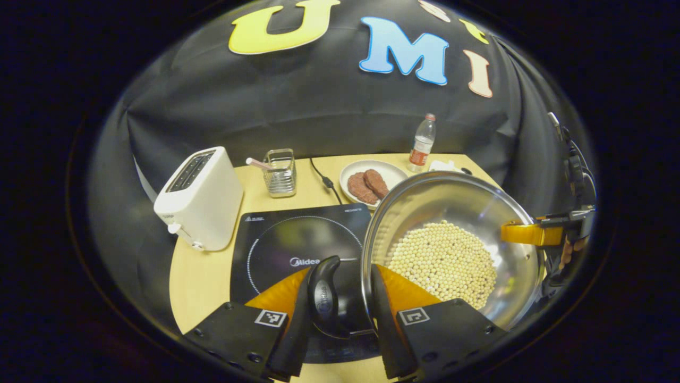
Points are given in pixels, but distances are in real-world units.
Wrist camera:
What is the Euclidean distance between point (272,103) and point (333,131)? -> around 23.0 centimetres
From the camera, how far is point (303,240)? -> around 29.5 centimetres
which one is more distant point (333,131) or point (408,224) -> point (333,131)
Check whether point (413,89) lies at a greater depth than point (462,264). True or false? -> true
